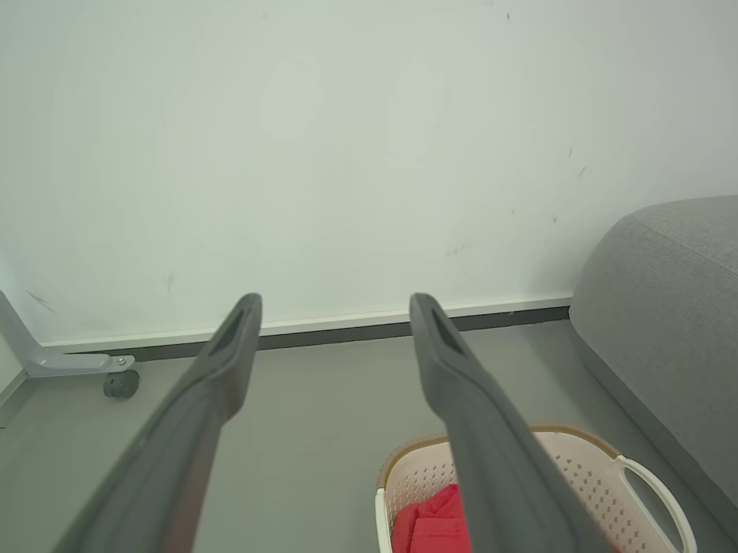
As far as I can tell, the spot at pixel (x=207, y=249) is 63.6 cm from the camera.
The 3D distance between the spot at pixel (x=339, y=144) and the spot at pixel (x=171, y=101) comes to 25.8 cm.
Measured in 3D, the distance from the spot at pixel (x=151, y=42) to the spot at pixel (x=68, y=446) is 64.4 cm.
The z-distance from the camera to the spot at pixel (x=334, y=351) is 76.5 cm.
A string stretched from the spot at pixel (x=260, y=210) to the spot at pixel (x=207, y=249) would measure 12.2 cm.
